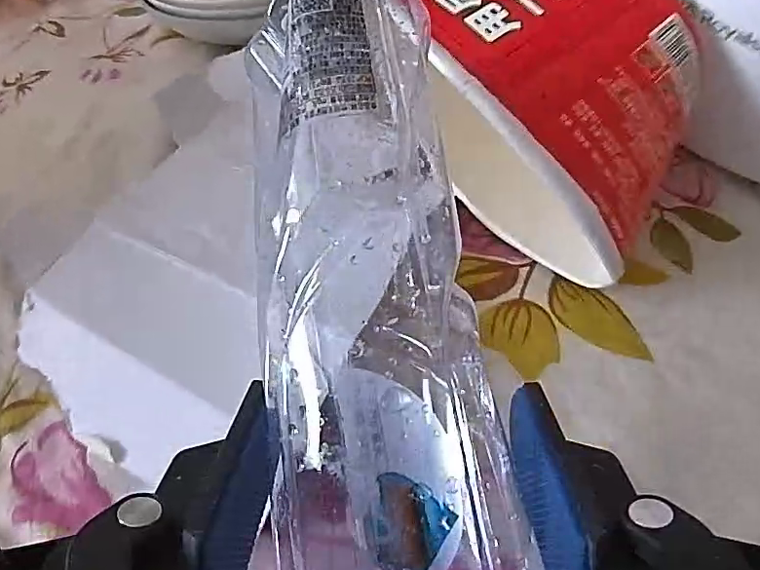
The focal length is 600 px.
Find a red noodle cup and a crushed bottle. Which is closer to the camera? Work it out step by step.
Red noodle cup: at (585, 94), depth ≈ 18.0 cm
Crushed bottle: at (371, 316), depth ≈ 11.4 cm
Compare the depths: 11.4 < 18.0
Closer: crushed bottle
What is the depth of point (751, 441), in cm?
16.8
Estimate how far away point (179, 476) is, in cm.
8.4
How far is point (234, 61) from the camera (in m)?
0.27
